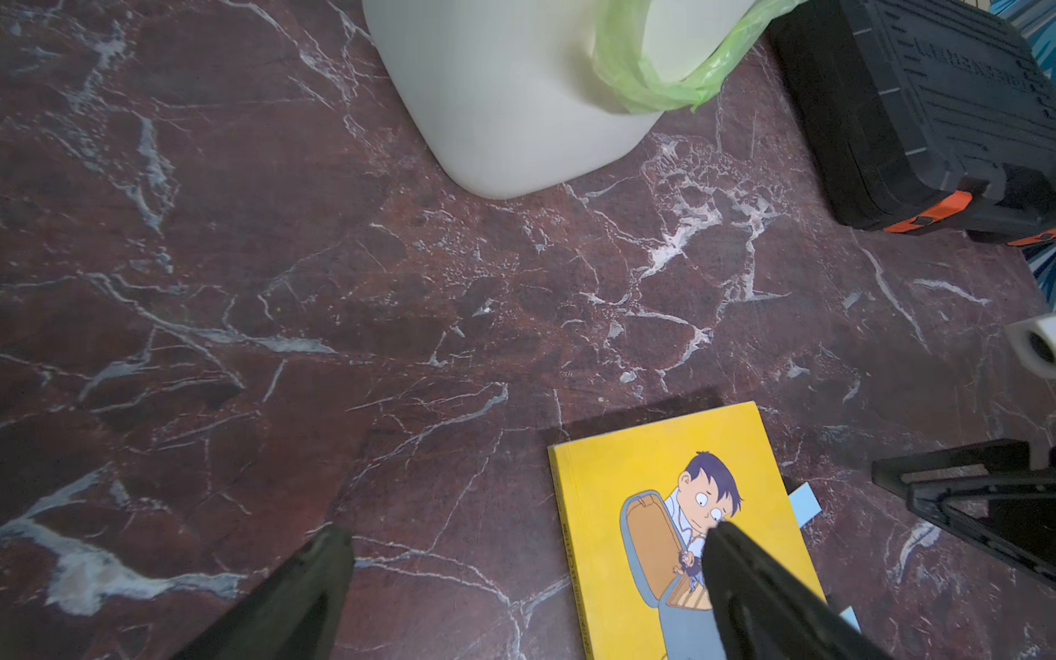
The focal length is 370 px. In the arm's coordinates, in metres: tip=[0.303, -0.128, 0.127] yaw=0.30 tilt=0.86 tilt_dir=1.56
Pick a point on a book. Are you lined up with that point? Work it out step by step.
Book: pixel (650, 482)
Spot straight below the gripper: (455, 502)
Gap right in the image ≈ 0.111 m
Gap up in the image ≈ 0.009 m
Image right, in the arm's axes = (cos(yaw), sin(yaw)) = (cos(0.30), sin(0.30)) = (0.955, 0.296)
Image up, in the arm's axes = (-sin(yaw), cos(yaw)) = (-0.296, 0.955)
Move = gap right × image right + gap up × image up = 0.111 × (0.955, 0.296) + 0.009 × (-0.296, 0.955) = (0.103, 0.041) m
Goal = tip + move = (0.303, -0.128) + (0.103, 0.041) = (0.406, -0.087) m
Length of the move = √(0.103² + 0.041²) = 0.111 m
Lined up (within 0.02 m)? 0.111 ≥ 0.02, so no
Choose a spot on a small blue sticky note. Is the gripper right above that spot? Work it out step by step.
Small blue sticky note: pixel (804, 502)
Spot straight below the gripper: (455, 502)
Gap right in the image ≈ 0.237 m
Gap up in the image ≈ -0.005 m
Image right, in the arm's axes = (cos(yaw), sin(yaw)) = (cos(0.30), sin(0.30)) = (0.955, 0.296)
Image up, in the arm's axes = (-sin(yaw), cos(yaw)) = (-0.296, 0.955)
Move = gap right × image right + gap up × image up = 0.237 × (0.955, 0.296) + (-0.005) × (-0.296, 0.955) = (0.228, 0.065) m
Goal = tip + move = (0.303, -0.128) + (0.228, 0.065) = (0.531, -0.063) m
Length of the move = √(0.228² + 0.065²) = 0.237 m
Lined up (within 0.02 m)? 0.237 ≥ 0.02, so no
